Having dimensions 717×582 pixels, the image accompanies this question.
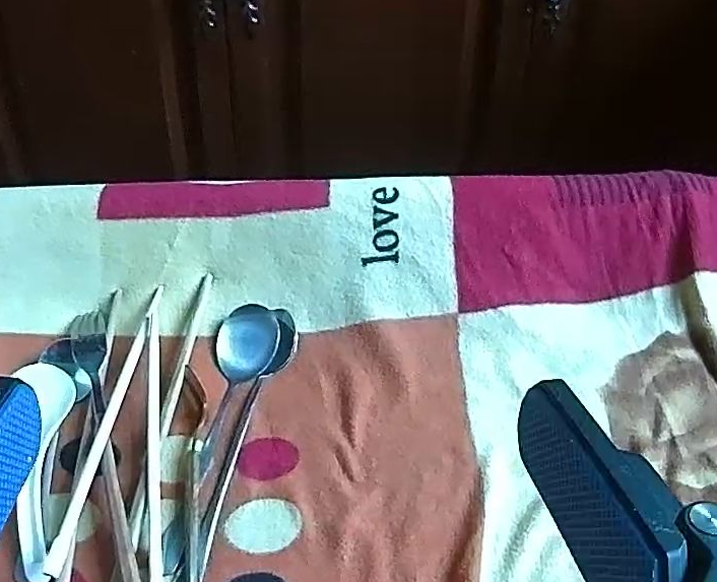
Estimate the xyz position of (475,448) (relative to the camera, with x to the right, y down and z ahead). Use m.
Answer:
(0.069, 0.092, 0.353)

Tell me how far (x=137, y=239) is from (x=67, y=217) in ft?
0.180

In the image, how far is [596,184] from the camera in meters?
0.447

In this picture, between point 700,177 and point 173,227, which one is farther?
point 700,177

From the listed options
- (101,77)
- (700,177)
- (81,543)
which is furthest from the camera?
(101,77)

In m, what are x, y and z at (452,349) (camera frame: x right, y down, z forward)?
(0.060, 0.038, 0.398)

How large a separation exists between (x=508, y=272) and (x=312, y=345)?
0.142 metres

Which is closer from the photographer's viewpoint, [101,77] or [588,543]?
[588,543]

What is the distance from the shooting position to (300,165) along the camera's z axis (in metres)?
0.879

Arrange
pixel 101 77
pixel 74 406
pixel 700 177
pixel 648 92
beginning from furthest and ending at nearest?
pixel 648 92, pixel 101 77, pixel 700 177, pixel 74 406

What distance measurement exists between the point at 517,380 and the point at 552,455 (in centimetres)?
29.1

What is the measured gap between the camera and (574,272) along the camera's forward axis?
0.429 m

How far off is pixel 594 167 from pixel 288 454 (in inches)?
29.97

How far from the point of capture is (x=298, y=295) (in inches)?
16.28

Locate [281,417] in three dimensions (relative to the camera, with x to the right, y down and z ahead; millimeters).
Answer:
(-43, 75, 361)

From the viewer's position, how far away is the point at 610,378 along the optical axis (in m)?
0.390

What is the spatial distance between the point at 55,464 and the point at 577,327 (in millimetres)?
341

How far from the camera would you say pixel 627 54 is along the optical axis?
789 mm

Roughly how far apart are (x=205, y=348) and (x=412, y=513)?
0.166m

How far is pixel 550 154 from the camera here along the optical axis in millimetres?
902

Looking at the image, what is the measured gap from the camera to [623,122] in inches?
34.24

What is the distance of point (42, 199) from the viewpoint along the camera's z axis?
40.5 centimetres
